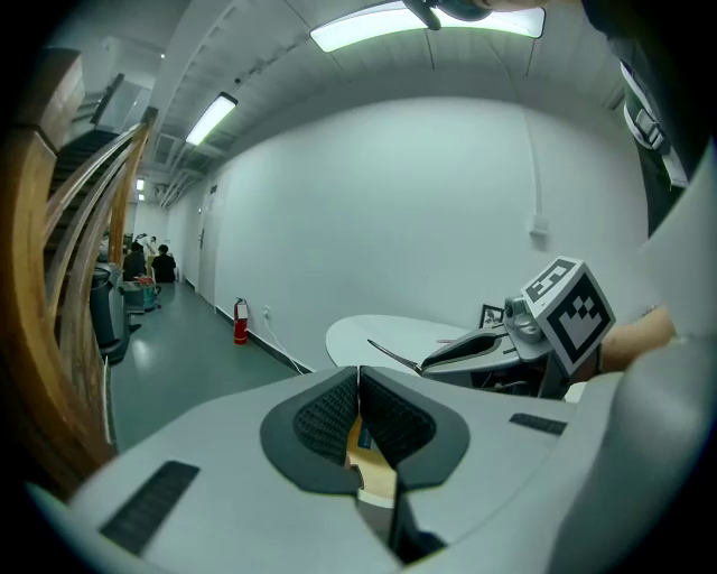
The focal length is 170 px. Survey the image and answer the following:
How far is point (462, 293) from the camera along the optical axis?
31.09 inches

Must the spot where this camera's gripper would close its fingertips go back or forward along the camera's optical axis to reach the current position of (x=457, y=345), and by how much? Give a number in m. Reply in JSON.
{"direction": "forward", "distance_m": 0.075}

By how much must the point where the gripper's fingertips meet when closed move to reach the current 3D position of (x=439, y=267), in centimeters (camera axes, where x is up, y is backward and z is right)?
(13.4, -72.5, 41.9)

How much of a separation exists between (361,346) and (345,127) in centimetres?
150.8

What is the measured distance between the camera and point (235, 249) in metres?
1.696

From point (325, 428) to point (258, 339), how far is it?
186.1cm

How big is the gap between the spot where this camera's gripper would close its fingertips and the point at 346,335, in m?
0.451

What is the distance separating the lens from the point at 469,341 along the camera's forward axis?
0.179 m

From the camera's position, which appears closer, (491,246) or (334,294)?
(491,246)

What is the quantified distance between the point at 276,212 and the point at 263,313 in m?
0.936

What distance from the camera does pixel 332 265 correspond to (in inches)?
43.99

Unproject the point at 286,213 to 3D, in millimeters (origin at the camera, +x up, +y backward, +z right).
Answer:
(580, -1305, -599)

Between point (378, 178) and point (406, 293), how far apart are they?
28.36 inches

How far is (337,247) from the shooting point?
1.096 m

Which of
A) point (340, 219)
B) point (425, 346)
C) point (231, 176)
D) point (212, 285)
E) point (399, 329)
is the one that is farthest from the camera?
point (212, 285)

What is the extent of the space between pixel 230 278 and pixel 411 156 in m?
2.200

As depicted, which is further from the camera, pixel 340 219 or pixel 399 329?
pixel 340 219

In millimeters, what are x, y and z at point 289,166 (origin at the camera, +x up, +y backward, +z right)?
(1049, -1297, -614)

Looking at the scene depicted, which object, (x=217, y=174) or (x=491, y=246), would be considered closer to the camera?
(x=491, y=246)

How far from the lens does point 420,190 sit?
2.801 ft

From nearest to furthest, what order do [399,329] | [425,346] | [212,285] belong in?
[425,346] → [399,329] → [212,285]

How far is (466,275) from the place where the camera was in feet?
2.552

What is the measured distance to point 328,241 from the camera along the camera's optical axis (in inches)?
44.31

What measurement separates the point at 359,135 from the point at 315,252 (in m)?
0.925

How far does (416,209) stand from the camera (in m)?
0.872

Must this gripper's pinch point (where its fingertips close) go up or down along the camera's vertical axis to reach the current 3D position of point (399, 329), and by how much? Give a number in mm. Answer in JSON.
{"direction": "down", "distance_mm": 138}

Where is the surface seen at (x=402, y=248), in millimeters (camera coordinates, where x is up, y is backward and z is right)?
(191, -916, 249)
